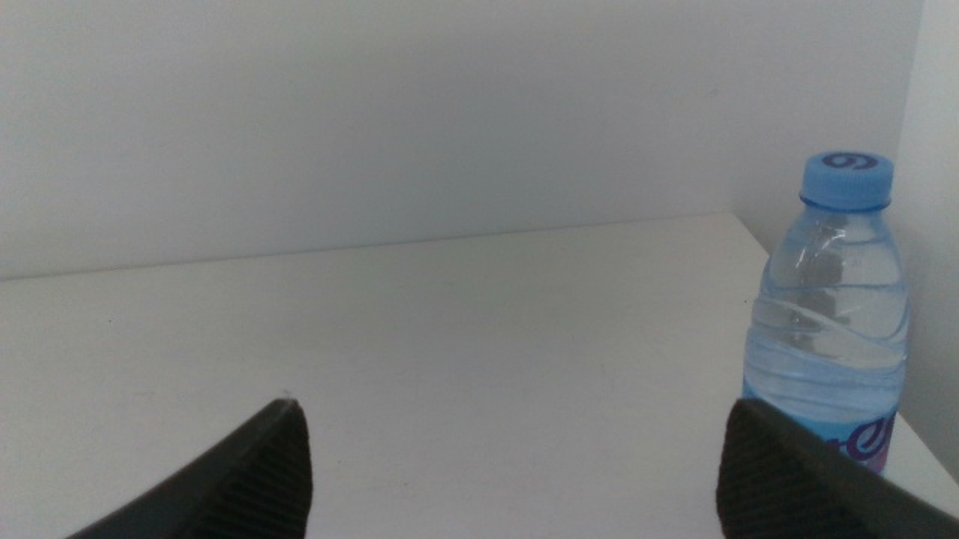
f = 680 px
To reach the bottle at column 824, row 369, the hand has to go right.
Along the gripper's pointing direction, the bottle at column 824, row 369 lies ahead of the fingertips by 141mm.
